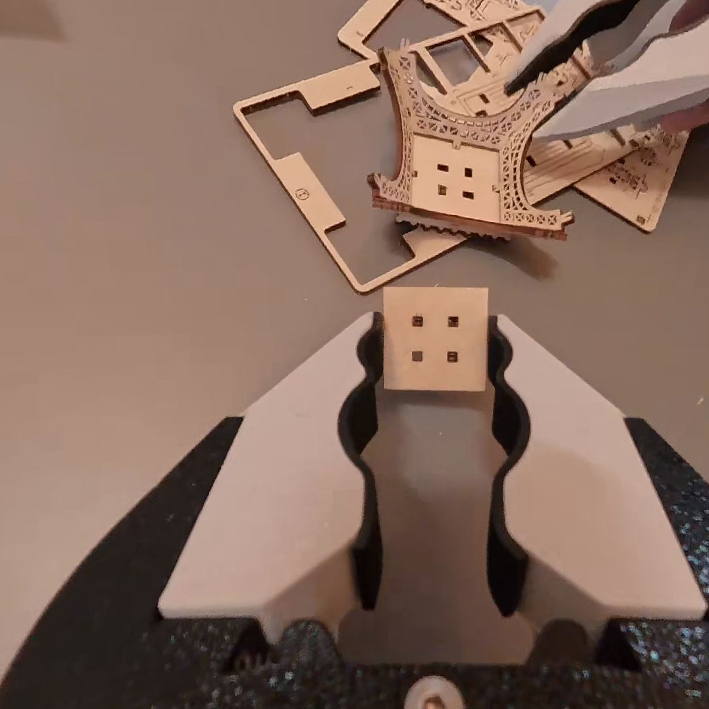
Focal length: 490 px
Which has the lower depth value, the surface at x=154, y=540 or the surface at x=542, y=125? -> The surface at x=154, y=540.
Which has the lower depth value, the surface at x=38, y=453 or the surface at x=612, y=202? -> The surface at x=38, y=453.
Which has the lower depth value, the surface at x=170, y=198 or the surface at x=387, y=575? -> The surface at x=387, y=575.
Give the depth of the surface at x=409, y=551 relative to the camera. Give it in centimeters. -> About 15.5 centimetres.
How far do you reckon the surface at x=542, y=125 is from the surface at x=387, y=575 in centimeters? -> About 17.3 centimetres.
What's the spatial distance between the surface at x=38, y=453 and the surface at x=612, y=202 in centimeters? -> About 23.5 centimetres.
